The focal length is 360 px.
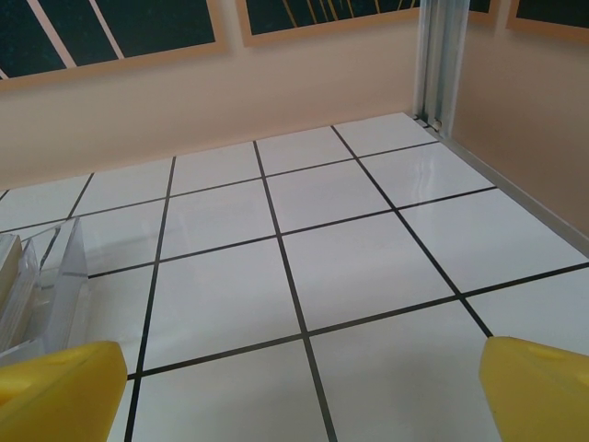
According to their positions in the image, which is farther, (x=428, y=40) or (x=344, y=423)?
(x=428, y=40)

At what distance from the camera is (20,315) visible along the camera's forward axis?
208mm

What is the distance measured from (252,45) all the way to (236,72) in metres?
0.036

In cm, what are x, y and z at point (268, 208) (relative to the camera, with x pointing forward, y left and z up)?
(33.3, 2.4, 1.5)

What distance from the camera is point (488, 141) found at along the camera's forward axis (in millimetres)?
419

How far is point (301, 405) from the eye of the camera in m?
0.186

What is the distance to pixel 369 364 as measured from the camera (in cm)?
20.0

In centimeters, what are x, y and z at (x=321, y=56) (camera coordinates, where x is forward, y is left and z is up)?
(44.8, -3.4, 20.8)

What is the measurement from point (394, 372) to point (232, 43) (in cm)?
39.1

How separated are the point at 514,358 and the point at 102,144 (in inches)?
19.22

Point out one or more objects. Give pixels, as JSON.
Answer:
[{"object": "clear plastic stand", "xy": [51, 277]}]

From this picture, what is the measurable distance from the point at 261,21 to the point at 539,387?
445 mm

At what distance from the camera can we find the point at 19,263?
0.224m

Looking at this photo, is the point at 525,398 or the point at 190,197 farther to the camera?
the point at 190,197

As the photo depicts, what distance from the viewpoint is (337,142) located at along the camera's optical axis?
1.396ft

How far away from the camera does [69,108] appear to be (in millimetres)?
425

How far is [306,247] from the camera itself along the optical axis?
28.4 cm

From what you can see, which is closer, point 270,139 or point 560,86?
point 560,86
